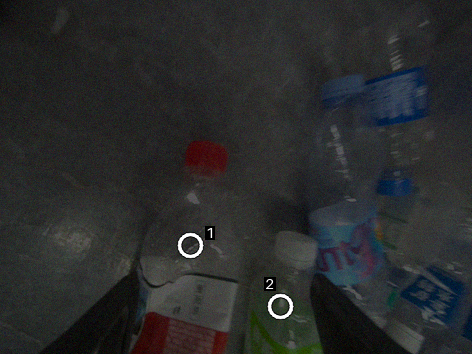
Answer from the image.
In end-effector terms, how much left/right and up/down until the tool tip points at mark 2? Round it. Roughly 5 centimetres to the right and 7 centimetres down.
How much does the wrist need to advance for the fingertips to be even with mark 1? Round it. About 3 centimetres.
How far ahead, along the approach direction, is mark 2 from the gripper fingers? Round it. Something like 3 centimetres.
